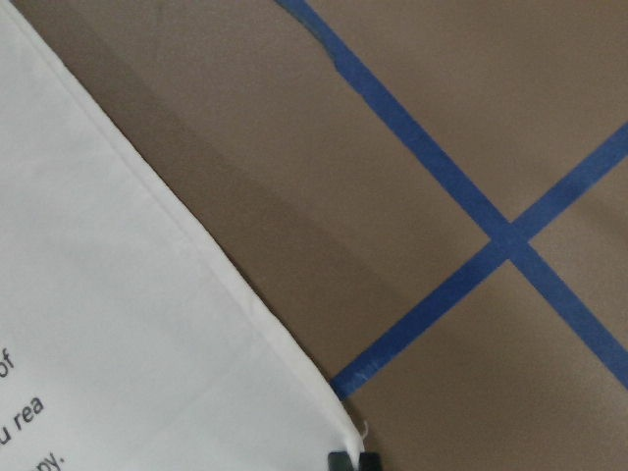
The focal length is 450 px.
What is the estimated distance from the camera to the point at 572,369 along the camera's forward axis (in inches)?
7.10

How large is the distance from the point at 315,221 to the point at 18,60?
0.154 meters

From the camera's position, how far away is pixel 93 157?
19.9cm

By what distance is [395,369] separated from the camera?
18.7cm

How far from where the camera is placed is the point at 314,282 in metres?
0.191

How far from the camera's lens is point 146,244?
7.68 inches

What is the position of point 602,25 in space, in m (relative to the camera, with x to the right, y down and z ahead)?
(0.116, -0.084, 0.181)

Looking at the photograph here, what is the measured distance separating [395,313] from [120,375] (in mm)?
121

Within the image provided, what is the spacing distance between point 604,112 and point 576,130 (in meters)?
0.013

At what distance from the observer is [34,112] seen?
203 millimetres

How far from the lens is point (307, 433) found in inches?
7.10

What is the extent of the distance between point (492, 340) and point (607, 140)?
0.092m

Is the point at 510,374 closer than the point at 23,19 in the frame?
Yes

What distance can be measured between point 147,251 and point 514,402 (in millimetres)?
164

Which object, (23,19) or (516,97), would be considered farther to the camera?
(23,19)

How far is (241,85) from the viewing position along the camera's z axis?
195 millimetres

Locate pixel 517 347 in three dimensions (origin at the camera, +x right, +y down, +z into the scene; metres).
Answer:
(0.081, 0.046, 0.183)

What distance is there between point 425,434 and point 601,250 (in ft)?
0.335

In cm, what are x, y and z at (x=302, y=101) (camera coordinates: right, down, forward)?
(-0.5, -5.6, 19.3)

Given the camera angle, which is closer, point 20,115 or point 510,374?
point 510,374

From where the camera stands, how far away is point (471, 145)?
18.6 cm
